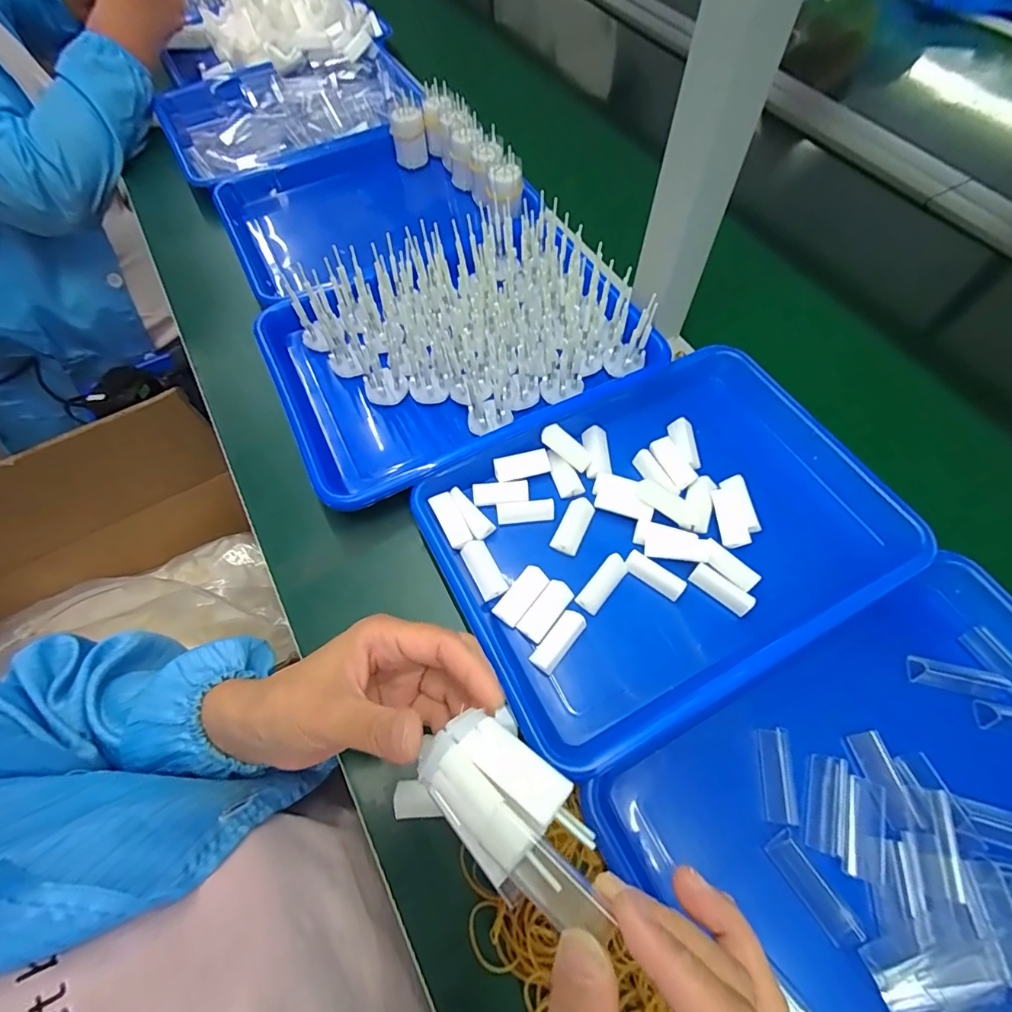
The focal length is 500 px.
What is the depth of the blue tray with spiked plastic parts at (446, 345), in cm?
46.1
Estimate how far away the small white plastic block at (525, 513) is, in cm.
40.4
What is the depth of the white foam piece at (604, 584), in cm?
37.3
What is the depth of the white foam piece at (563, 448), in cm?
42.2
